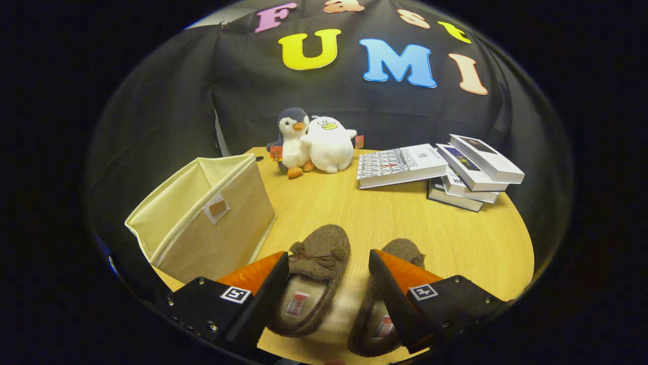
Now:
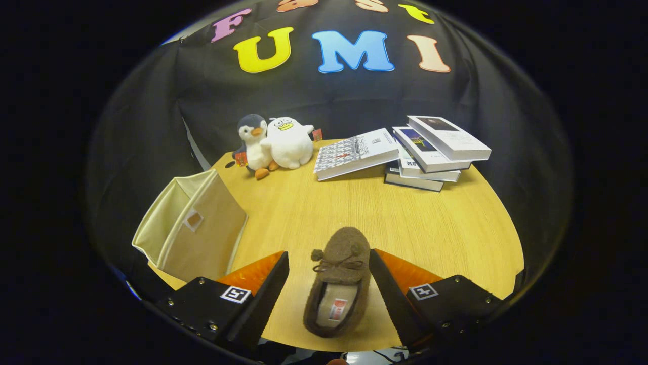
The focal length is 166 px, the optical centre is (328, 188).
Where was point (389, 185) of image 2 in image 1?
[432, 202]
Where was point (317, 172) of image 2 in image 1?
[360, 179]
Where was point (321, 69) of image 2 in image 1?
[366, 76]
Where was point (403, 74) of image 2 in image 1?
[444, 92]
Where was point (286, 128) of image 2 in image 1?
[330, 128]
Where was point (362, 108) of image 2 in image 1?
[403, 121]
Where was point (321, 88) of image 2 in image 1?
[364, 96]
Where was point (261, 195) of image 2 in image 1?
[293, 196]
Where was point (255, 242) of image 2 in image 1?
[283, 246]
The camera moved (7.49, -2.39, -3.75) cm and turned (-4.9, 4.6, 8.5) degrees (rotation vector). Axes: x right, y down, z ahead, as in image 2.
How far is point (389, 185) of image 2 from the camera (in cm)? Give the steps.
Same point in image 1: (432, 202)
Lens distortion: too large to triangulate
Estimated depth ≈ 42.5 cm
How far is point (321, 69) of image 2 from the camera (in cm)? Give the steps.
Same point in image 1: (366, 76)
Lens distortion: too large to triangulate
Estimated depth ≈ 56.4 cm
